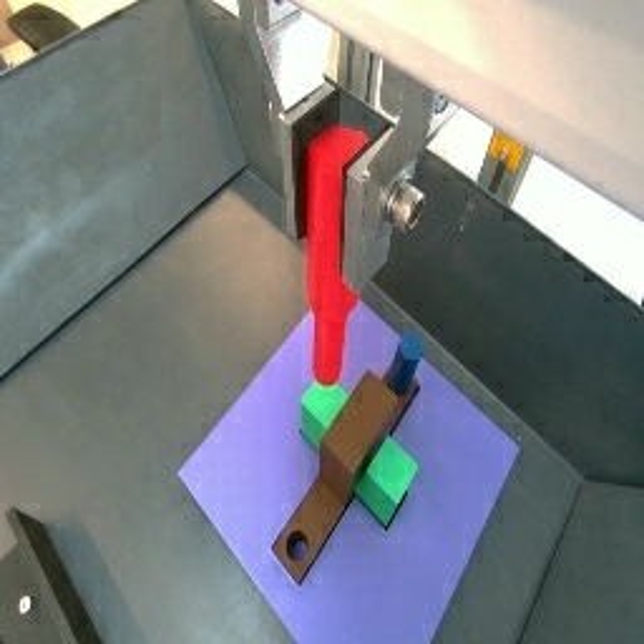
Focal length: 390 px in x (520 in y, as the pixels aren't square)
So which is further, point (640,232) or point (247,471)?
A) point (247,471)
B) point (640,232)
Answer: B) point (640,232)
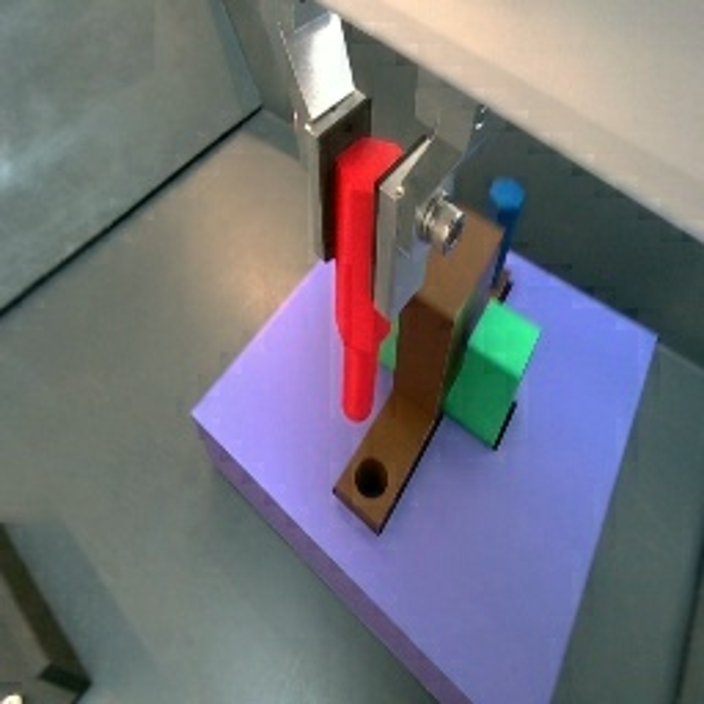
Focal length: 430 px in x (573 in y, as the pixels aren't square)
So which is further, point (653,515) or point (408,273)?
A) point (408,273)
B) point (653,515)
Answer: B) point (653,515)
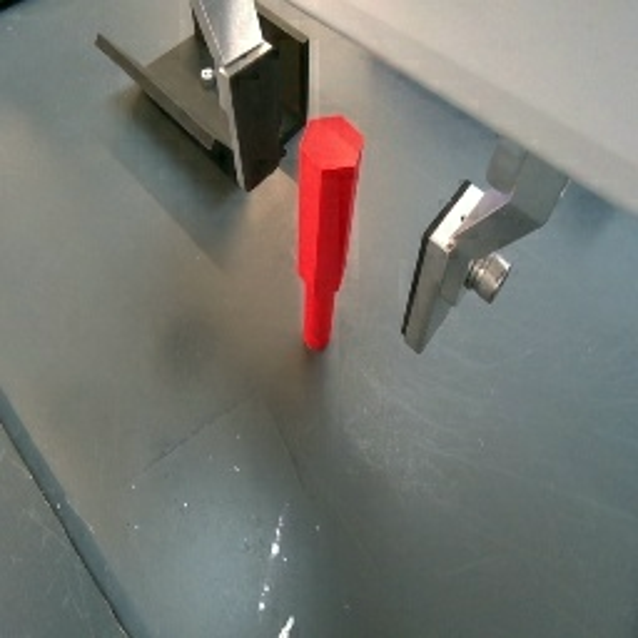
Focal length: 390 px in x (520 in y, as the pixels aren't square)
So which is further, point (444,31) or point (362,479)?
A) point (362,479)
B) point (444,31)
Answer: A) point (362,479)
